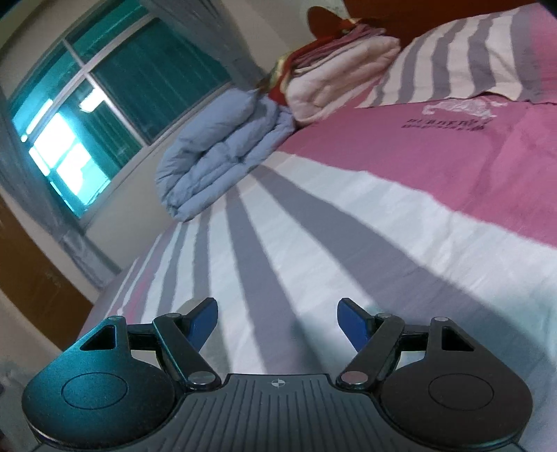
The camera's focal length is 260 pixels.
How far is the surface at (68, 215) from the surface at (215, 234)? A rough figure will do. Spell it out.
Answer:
One hundred seventy-three centimetres
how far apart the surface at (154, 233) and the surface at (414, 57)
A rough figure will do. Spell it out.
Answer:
One hundred eighty centimetres
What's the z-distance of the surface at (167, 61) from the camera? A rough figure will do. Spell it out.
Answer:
One hundred forty-one centimetres
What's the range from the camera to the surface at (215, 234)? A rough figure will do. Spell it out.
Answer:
Fifty-two centimetres
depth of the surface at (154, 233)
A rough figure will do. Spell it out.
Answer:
One hundred seventy-one centimetres
